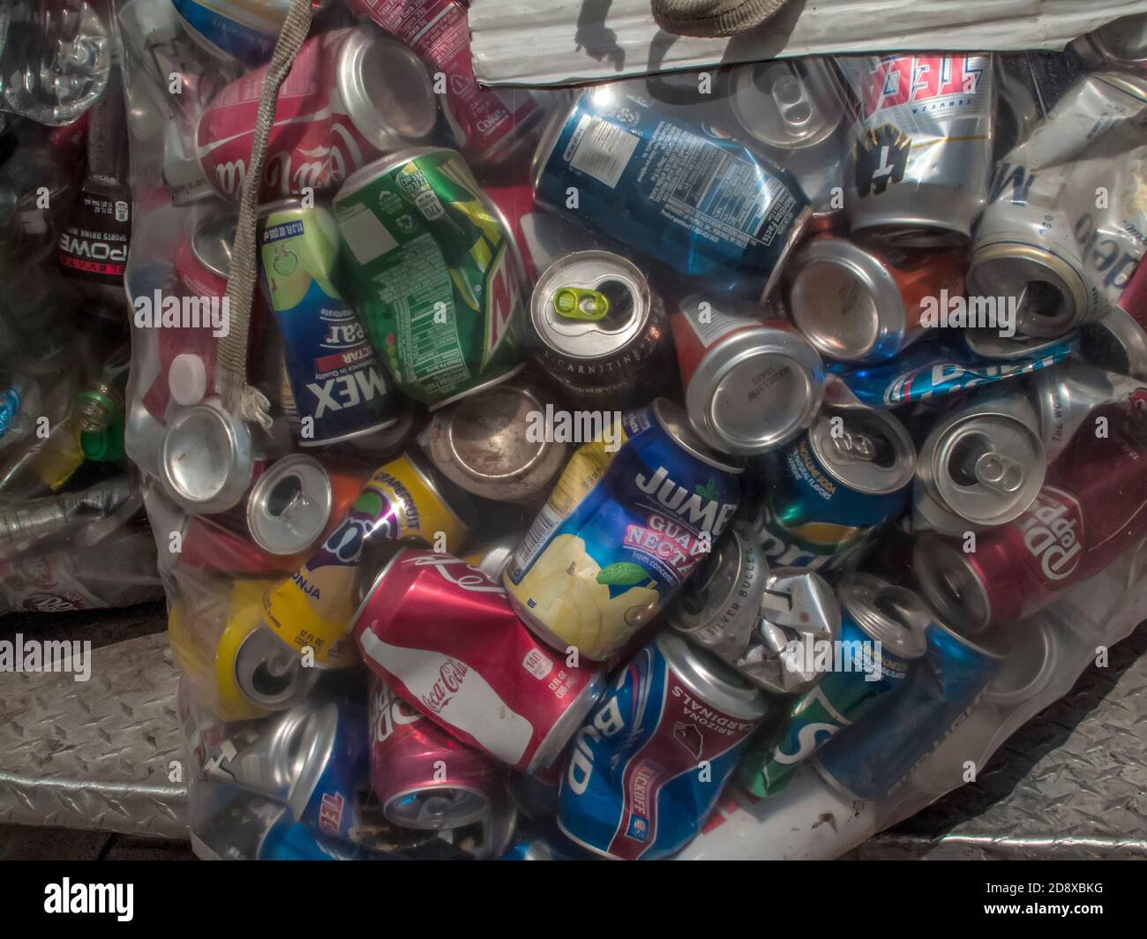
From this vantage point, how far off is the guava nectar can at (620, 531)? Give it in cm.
around 57.5 centimeters

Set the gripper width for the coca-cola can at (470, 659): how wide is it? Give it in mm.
around 61 millimeters

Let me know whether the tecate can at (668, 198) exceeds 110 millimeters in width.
no

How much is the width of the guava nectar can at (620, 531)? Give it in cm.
around 7.0 centimeters

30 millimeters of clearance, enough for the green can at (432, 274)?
no

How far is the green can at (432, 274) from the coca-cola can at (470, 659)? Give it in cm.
around 17.4 centimeters

